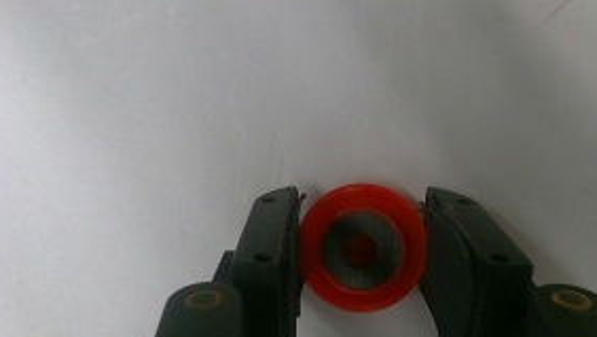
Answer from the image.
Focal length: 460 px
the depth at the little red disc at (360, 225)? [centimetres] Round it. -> 9 cm from the camera.
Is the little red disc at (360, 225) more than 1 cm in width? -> yes
